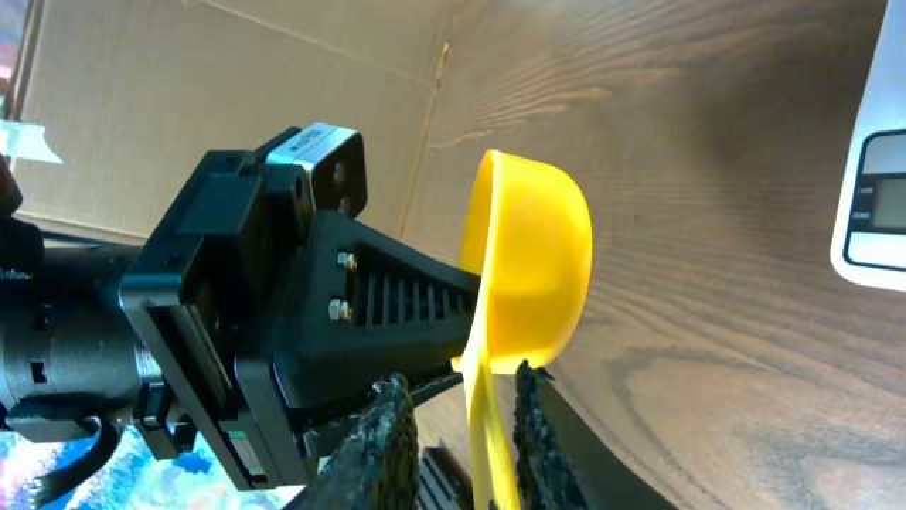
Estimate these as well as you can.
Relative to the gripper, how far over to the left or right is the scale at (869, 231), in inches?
6.8 inches to the right
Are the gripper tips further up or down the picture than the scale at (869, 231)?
down
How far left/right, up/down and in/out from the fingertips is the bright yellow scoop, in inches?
0.8 inches to the right, 1.0 inches up, 1.5 inches forward
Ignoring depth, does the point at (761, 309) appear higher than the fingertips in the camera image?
yes
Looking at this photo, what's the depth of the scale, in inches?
roughly 7.3 inches
